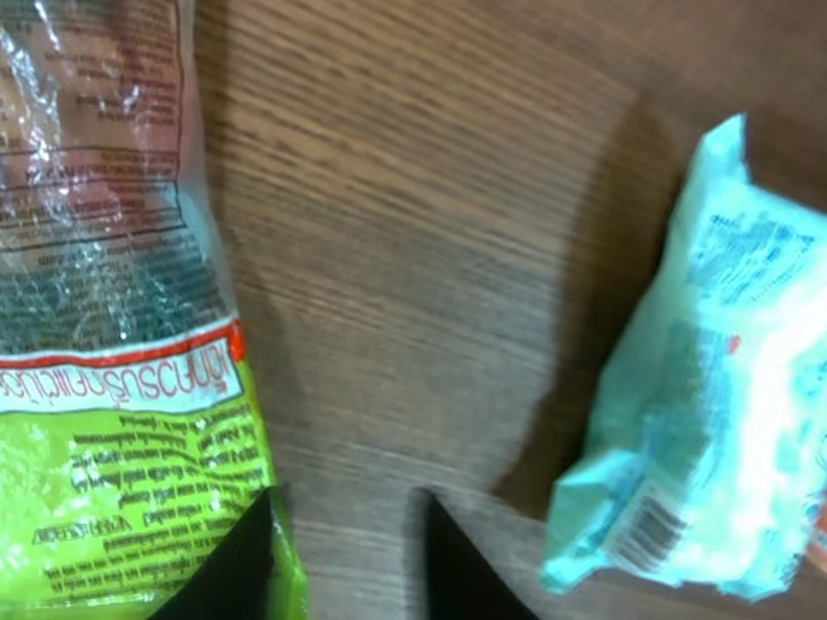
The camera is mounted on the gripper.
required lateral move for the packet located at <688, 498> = right
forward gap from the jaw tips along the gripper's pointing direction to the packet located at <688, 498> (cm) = 3.6
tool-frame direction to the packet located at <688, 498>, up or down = down
